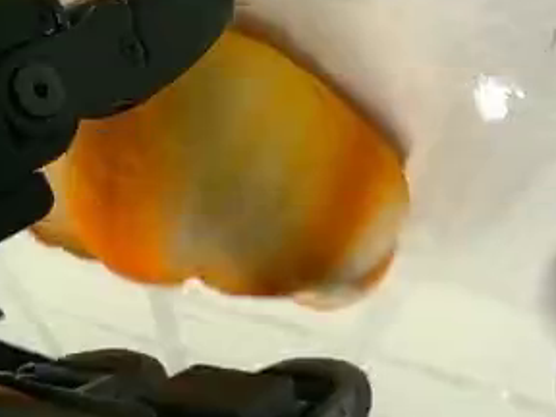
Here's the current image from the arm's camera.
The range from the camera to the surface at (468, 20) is 14.1 centimeters.
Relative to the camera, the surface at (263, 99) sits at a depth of 14.6 centimeters.
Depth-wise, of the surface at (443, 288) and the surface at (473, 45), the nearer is the surface at (473, 45).
